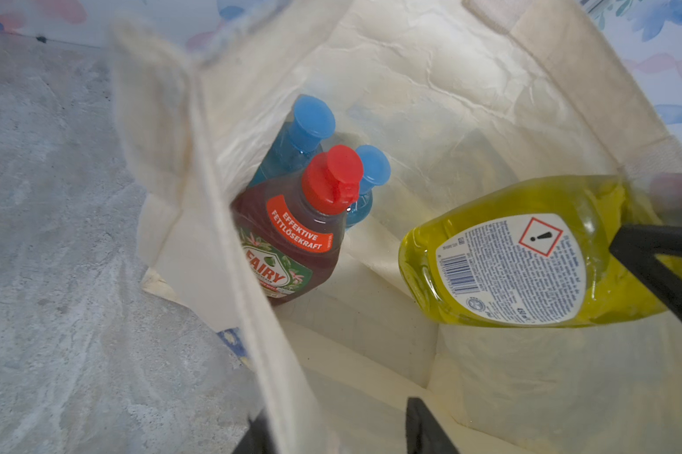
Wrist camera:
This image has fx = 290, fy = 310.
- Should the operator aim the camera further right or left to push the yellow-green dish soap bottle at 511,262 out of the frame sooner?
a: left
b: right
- a
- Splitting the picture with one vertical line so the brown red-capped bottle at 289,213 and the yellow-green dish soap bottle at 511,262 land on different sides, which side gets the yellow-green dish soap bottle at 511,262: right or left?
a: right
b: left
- a
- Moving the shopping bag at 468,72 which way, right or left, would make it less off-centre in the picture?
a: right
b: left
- b
